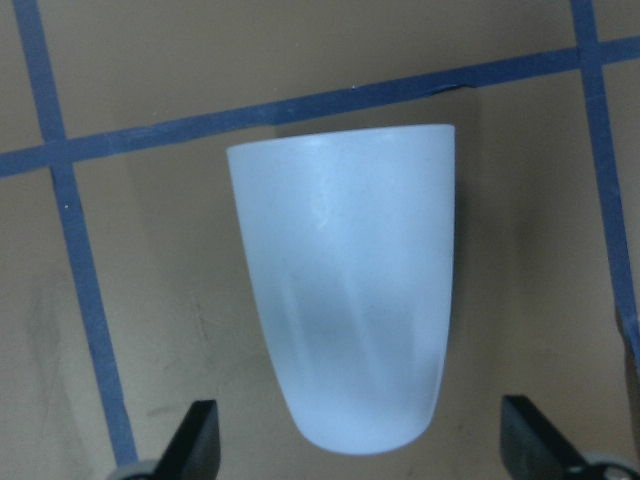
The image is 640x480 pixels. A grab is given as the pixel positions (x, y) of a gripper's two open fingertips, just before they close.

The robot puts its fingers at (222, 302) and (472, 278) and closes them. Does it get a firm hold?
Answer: Yes

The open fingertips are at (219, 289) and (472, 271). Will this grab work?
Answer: Yes

